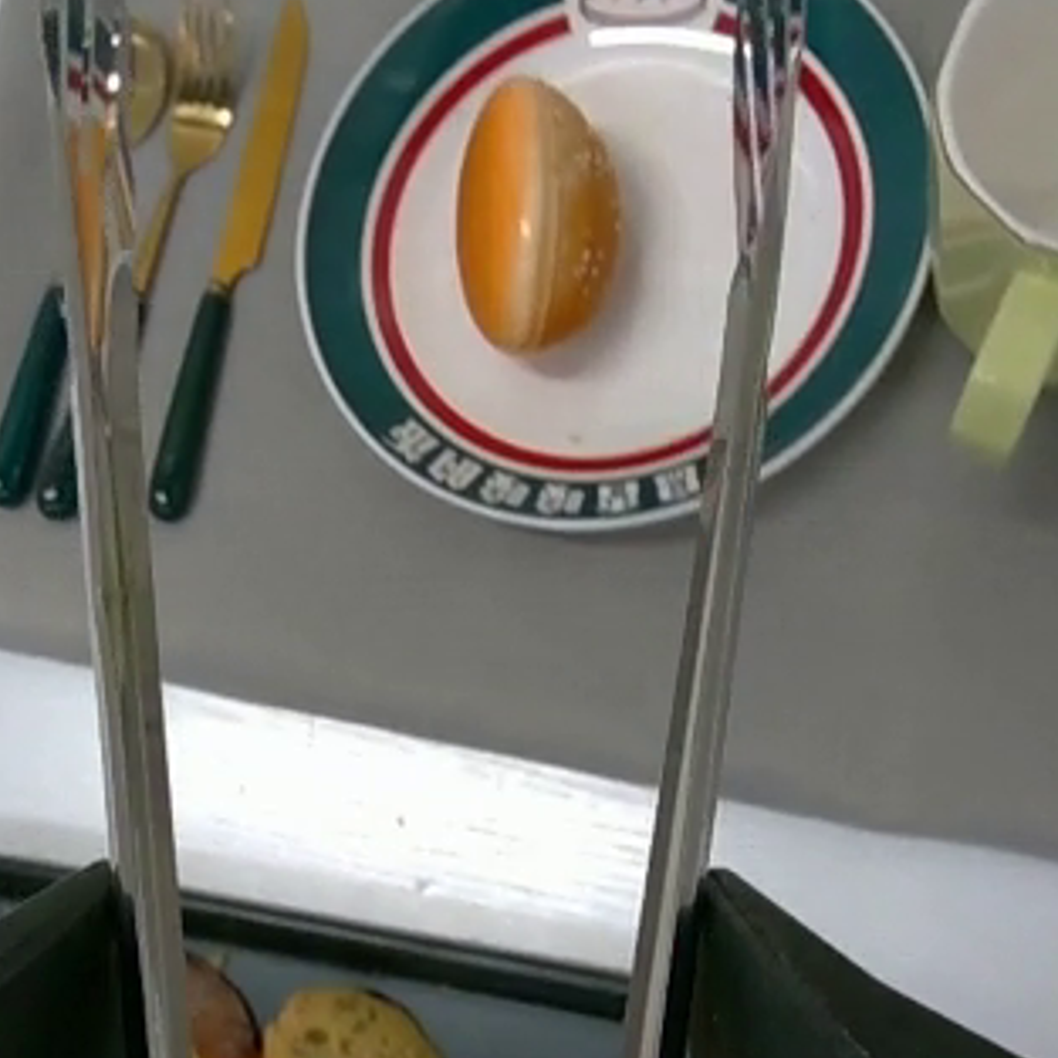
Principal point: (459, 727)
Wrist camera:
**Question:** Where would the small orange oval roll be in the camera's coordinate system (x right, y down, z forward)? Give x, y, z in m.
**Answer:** (0.023, -0.157, 0.381)

